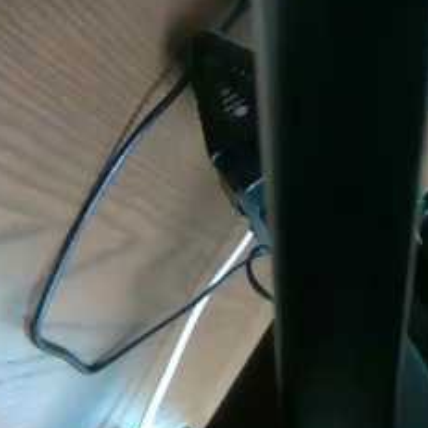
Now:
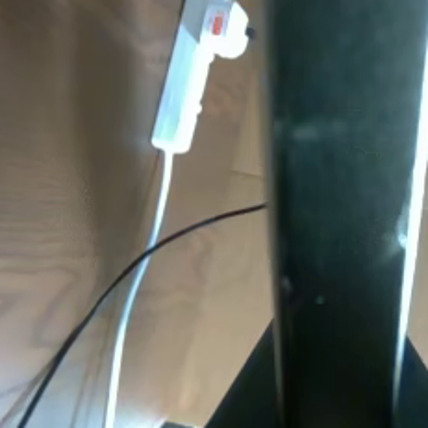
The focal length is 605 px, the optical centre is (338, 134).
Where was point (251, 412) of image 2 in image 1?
on the gripper
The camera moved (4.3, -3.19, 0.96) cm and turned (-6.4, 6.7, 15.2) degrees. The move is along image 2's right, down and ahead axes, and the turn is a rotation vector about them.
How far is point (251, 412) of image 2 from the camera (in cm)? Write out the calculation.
In image 1: it moves with the camera, so can't triangulate
Depth by eye ≈ 6.4 cm
